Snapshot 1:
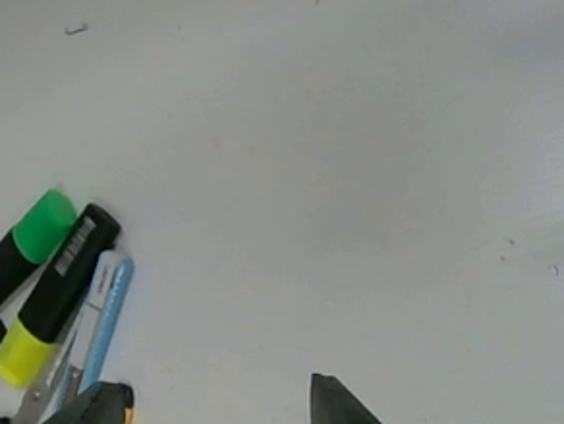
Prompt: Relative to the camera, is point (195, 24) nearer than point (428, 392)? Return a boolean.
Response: false

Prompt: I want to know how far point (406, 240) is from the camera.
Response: Roughly 31.4 centimeters.

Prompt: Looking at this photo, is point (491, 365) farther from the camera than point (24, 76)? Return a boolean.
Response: false

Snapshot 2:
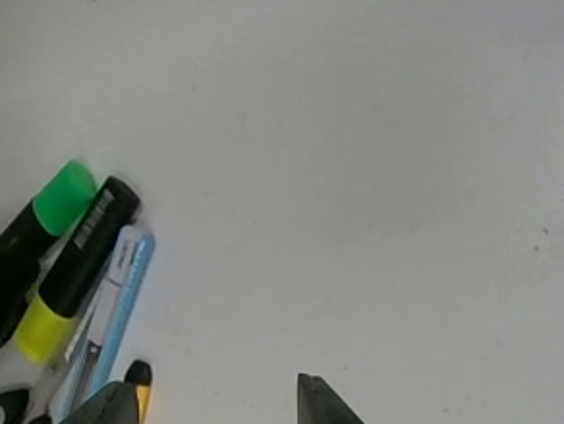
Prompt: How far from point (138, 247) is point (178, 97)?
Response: About 7.5 centimeters.

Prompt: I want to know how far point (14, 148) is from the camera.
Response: 43.5 centimeters from the camera.

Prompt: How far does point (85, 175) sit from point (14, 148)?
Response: That's roughly 6.8 centimeters.

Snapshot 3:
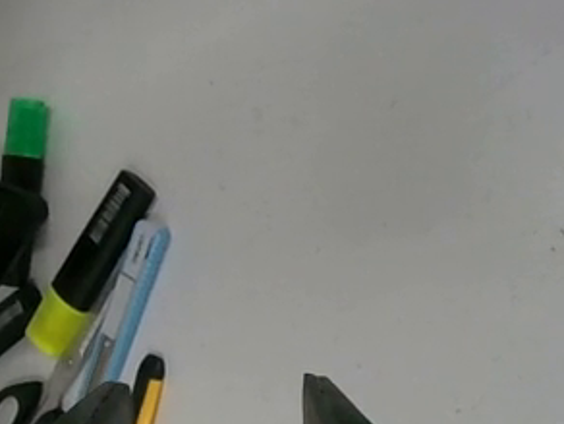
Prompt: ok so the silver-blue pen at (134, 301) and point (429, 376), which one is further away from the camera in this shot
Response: It's the silver-blue pen at (134, 301).

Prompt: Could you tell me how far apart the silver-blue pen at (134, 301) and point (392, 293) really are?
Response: Looks like 13.3 centimeters.

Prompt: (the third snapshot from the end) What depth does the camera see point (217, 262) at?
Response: Its depth is about 35.6 centimeters.

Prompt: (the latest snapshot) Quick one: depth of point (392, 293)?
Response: Approximately 31.1 centimeters.

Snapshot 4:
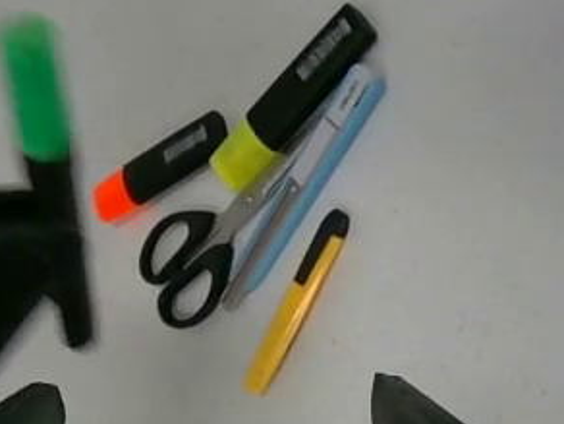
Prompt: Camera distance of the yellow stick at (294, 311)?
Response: Roughly 36.3 centimeters.

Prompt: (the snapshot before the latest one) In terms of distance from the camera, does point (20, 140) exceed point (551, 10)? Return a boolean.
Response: true

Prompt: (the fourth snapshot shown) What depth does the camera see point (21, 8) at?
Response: The depth is 56.9 centimeters.

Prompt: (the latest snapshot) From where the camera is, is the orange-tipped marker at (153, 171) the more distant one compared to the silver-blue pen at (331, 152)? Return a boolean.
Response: true

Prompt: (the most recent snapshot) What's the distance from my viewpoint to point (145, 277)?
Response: Around 43.9 centimeters.

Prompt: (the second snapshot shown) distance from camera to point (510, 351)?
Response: About 28.3 centimeters.

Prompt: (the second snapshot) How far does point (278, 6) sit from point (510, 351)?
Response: That's roughly 18.2 centimeters.

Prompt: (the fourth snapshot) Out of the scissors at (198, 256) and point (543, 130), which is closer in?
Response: Point (543, 130) is the nearer one.

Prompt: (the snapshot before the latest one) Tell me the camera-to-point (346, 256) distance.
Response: The camera is 32.4 centimeters from point (346, 256).

